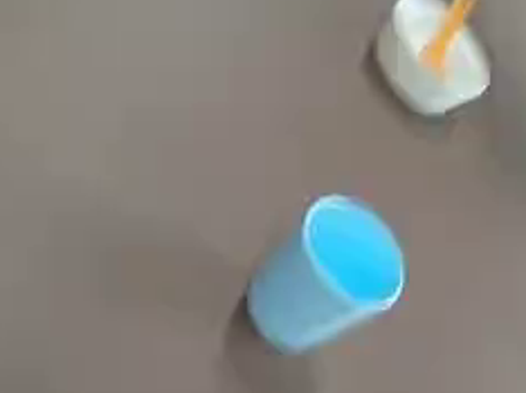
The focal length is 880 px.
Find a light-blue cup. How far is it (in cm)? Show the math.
Position in the image: (309, 299)
Endpoints: (278, 346), (381, 219)
Size in pixels = √((381 - 278)² + (346 - 219)²) = 164 px
Real size ≈ 10.6 cm
Distance from the camera = focal length · real size / size in pixels = 880 · 10.6 / 164 = 56.9 cm
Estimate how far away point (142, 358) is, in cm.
50.9
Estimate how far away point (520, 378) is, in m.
0.738
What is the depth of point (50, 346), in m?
0.476
